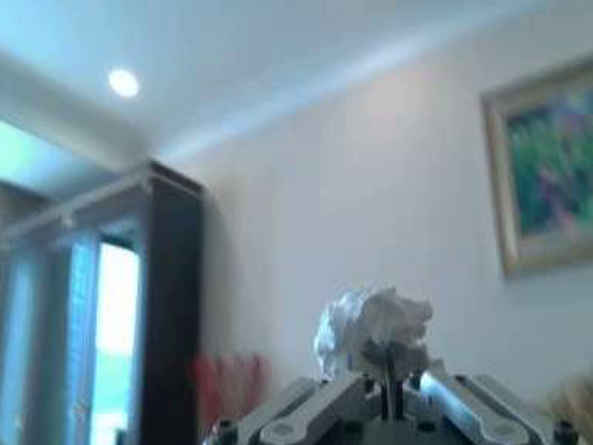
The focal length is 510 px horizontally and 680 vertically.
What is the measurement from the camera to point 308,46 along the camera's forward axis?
2.847 m

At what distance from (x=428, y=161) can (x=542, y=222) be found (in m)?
0.581

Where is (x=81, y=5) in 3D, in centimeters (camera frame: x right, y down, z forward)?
(-105.3, -80.8, 260.3)

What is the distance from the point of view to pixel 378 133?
8.533ft

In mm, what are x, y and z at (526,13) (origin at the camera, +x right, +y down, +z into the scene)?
(1075, -733, 2242)

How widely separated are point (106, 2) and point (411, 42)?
153.2cm

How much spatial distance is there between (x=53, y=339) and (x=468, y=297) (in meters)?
2.491

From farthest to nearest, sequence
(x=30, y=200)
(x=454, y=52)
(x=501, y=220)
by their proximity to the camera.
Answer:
(x=30, y=200)
(x=454, y=52)
(x=501, y=220)

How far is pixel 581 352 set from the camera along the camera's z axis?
1877 millimetres

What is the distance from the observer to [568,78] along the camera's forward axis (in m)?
2.059

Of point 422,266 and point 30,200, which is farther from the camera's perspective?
point 30,200

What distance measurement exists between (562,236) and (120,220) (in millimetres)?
2349

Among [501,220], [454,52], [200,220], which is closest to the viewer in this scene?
[501,220]

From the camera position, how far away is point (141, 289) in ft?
9.196

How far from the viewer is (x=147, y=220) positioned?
2.885 meters

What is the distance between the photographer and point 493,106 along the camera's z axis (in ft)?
7.327

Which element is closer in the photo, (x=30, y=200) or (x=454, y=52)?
(x=454, y=52)

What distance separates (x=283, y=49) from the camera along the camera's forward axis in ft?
9.422

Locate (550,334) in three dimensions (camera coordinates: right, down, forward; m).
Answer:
(1.022, 0.341, 1.955)

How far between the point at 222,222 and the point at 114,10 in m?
1.058

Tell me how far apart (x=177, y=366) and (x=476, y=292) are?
5.393 feet

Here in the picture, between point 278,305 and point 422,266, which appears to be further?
point 278,305

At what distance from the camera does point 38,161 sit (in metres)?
3.524
